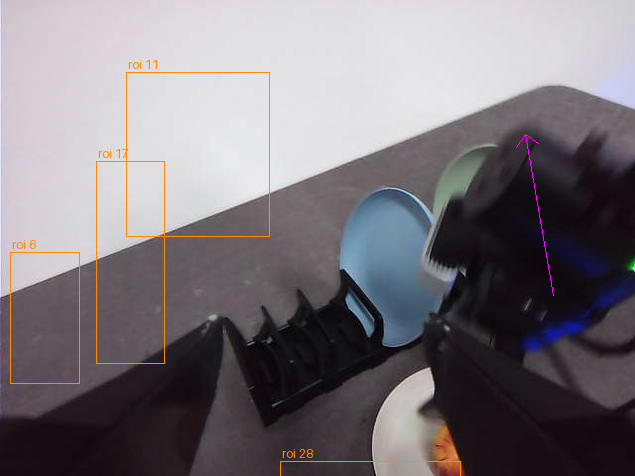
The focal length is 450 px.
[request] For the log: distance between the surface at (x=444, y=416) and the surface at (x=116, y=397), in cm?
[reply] The real-world distance between the surface at (x=444, y=416) and the surface at (x=116, y=397) is approximately 8.0 centimeters.
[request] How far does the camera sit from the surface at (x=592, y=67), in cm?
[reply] Looking through the camera, the surface at (x=592, y=67) is about 112.9 centimeters away.
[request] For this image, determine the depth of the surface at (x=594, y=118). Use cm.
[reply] The z-distance from the camera to the surface at (x=594, y=118) is 94.7 centimeters.
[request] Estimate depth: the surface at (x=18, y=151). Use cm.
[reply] The range from the camera to the surface at (x=18, y=151) is 70.0 centimeters.
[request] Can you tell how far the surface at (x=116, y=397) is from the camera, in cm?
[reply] Measured from the camera, the surface at (x=116, y=397) is 8.5 centimeters away.
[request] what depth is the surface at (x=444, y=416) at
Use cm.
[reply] The depth of the surface at (x=444, y=416) is 11.8 centimeters.
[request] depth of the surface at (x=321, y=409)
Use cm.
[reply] Relative to the camera, the surface at (x=321, y=409) sits at a depth of 54.6 centimeters.
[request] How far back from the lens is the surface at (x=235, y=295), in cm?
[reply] From where the picture was taken, the surface at (x=235, y=295) is about 71.8 centimeters away.
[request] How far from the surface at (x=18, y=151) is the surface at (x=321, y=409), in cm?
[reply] distance from the surface at (x=321, y=409) to the surface at (x=18, y=151) is roughly 60.2 centimeters
